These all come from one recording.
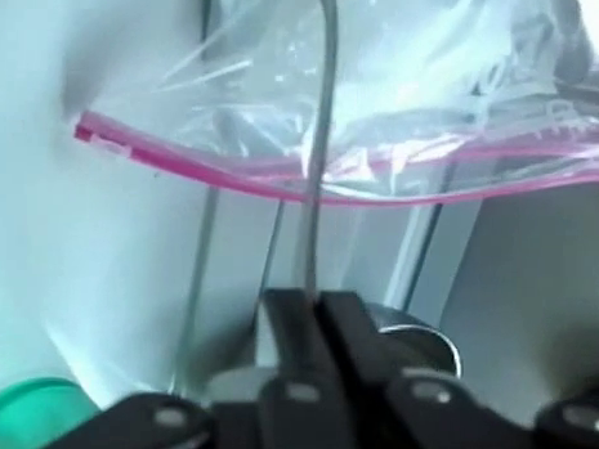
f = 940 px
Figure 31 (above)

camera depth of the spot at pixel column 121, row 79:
32.3 centimeters
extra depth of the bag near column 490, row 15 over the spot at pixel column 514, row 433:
20.3 centimeters
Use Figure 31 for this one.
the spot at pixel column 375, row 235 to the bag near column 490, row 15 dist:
15.2 centimeters
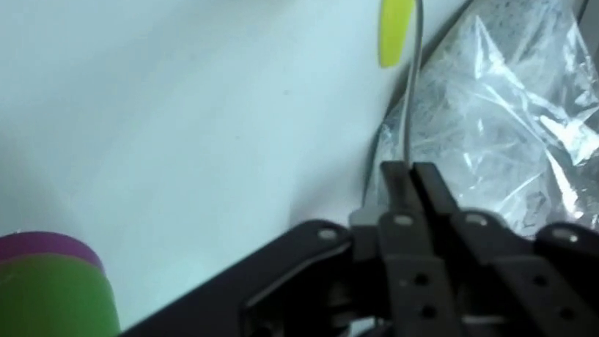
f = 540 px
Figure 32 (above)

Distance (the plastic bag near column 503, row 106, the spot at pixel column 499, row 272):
24.3 centimeters
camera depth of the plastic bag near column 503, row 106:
32.1 centimeters
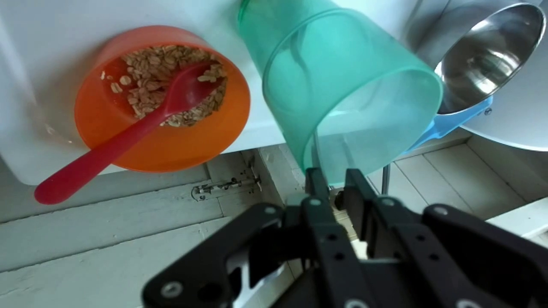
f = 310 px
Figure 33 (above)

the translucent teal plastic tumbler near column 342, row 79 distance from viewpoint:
14.4 centimeters
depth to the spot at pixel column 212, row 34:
24.2 centimeters
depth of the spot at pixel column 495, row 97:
39.7 centimeters
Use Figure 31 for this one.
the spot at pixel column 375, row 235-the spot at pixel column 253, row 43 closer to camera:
The spot at pixel column 253, row 43
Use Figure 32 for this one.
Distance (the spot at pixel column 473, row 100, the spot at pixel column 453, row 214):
20.2 centimeters
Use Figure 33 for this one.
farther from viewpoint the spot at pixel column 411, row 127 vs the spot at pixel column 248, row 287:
The spot at pixel column 411, row 127
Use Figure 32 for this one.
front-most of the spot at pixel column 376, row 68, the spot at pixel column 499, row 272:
The spot at pixel column 499, row 272
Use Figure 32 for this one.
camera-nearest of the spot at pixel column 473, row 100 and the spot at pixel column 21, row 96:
The spot at pixel column 21, row 96
